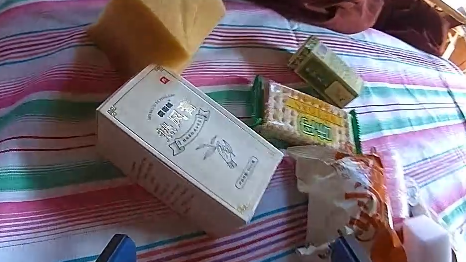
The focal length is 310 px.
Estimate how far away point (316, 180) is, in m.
0.209
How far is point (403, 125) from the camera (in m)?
0.338
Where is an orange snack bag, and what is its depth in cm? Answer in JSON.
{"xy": [359, 199], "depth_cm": 18.3}
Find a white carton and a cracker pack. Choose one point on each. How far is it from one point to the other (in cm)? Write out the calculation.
White carton: pixel (190, 149), depth ≈ 15.6 cm
Cracker pack: pixel (304, 117), depth ≈ 24.7 cm
Gap across the image ≈ 8.6 cm
Depth gap = 24.7 − 15.6 = 9.1 cm
Total distance = √(gap across the image² + depth gap²) = √(8.6² + 9.1²) = 12.5 cm
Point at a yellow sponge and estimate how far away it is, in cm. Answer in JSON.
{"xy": [160, 14], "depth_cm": 15.7}
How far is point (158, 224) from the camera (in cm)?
18.2
